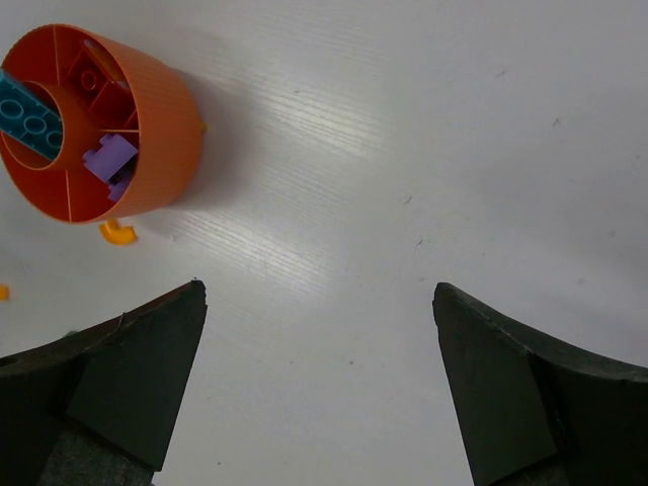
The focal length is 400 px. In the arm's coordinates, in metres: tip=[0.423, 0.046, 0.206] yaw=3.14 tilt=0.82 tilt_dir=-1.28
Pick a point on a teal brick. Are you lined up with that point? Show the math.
Teal brick: pixel (30, 123)
Where the gripper would land if it went straight down: (396, 241)
Error right in the picture ≈ -0.239 m
Error up in the picture ≈ 0.089 m
Picture right, in the arm's axes = (cos(yaw), sin(yaw)) = (cos(3.14), sin(3.14)) = (-1.000, 0.002)
Picture up, in the arm's axes = (-sin(yaw), cos(yaw)) = (-0.002, -1.000)
Move = error right × picture right + error up × picture up = -0.239 × (-1.000, 0.002) + 0.089 × (-0.002, -1.000) = (0.239, -0.089) m
New position = tip + move = (0.423, 0.046) + (0.239, -0.089) = (0.662, -0.043) m
Distance to move = √(0.239² + (-0.089)²) = 0.255 m
Lined up (within 0.02 m)? 0.255 ≥ 0.02, so no
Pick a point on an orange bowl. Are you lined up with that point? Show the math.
Orange bowl: pixel (167, 123)
Where the gripper would land if it went straight down: (396, 241)
Error right in the picture ≈ -0.167 m
Error up in the picture ≈ 0.094 m
Picture right, in the arm's axes = (cos(yaw), sin(yaw)) = (cos(3.14), sin(3.14)) = (-1.000, 0.002)
Picture up, in the arm's axes = (-sin(yaw), cos(yaw)) = (-0.002, -1.000)
Move = error right × picture right + error up × picture up = -0.167 × (-1.000, 0.002) + 0.094 × (-0.002, -1.000) = (0.167, -0.094) m
New position = tip + move = (0.423, 0.046) + (0.167, -0.094) = (0.590, -0.048) m
Distance to move = √(0.167² + (-0.094)²) = 0.192 m
Lined up (within 0.02 m)? 0.192 ≥ 0.02, so no
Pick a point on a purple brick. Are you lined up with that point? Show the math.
Purple brick: pixel (109, 158)
Where the gripper would land if it went straight down: (396, 241)
Error right in the picture ≈ -0.180 m
Error up in the picture ≈ 0.063 m
Picture right, in the arm's axes = (cos(yaw), sin(yaw)) = (cos(3.14), sin(3.14)) = (-1.000, 0.002)
Picture up, in the arm's axes = (-sin(yaw), cos(yaw)) = (-0.002, -1.000)
Move = error right × picture right + error up × picture up = -0.180 × (-1.000, 0.002) + 0.063 × (-0.002, -1.000) = (0.180, -0.063) m
New position = tip + move = (0.423, 0.046) + (0.180, -0.063) = (0.603, -0.017) m
Distance to move = √(0.180² + (-0.063)²) = 0.191 m
Lined up (within 0.02 m)? 0.191 ≥ 0.02, so no
